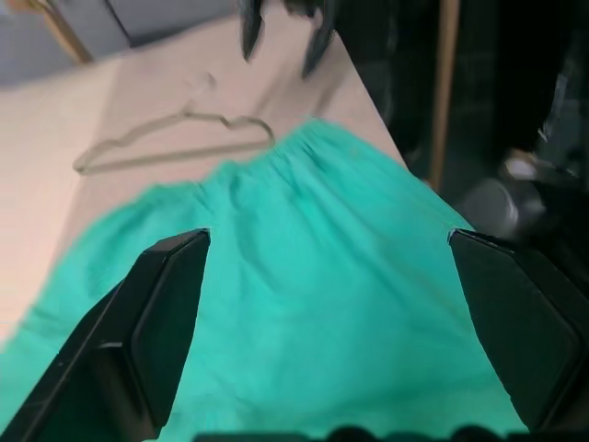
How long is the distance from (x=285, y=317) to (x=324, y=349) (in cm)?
3.8

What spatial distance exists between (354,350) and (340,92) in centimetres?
31.3

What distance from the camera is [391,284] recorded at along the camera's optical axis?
262mm

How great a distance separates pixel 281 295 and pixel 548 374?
222 mm

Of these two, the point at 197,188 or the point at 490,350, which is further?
the point at 197,188

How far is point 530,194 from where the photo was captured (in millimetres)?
421

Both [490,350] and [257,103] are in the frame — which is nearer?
[490,350]

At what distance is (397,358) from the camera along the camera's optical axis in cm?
23.1

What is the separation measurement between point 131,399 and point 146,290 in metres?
0.020

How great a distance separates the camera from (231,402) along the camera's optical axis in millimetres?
239

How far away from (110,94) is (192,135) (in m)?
0.248

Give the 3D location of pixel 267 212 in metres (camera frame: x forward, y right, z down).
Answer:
(0.320, -0.022, -0.010)

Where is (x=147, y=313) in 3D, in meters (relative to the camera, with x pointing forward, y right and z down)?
(0.066, -0.026, 0.017)

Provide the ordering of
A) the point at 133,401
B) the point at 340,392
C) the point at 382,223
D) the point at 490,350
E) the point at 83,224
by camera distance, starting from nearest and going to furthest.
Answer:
the point at 133,401 < the point at 490,350 < the point at 340,392 < the point at 382,223 < the point at 83,224

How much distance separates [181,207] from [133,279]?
11.16 inches

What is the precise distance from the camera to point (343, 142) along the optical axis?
349 mm

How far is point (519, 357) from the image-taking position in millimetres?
75

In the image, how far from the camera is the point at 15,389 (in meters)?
0.283

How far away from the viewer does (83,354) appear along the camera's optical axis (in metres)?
0.058

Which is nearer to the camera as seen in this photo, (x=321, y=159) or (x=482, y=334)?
(x=482, y=334)

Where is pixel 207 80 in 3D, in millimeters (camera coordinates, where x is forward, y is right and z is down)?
(534, -126, -213)

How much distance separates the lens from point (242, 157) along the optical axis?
407mm

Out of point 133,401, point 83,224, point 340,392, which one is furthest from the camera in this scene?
point 83,224
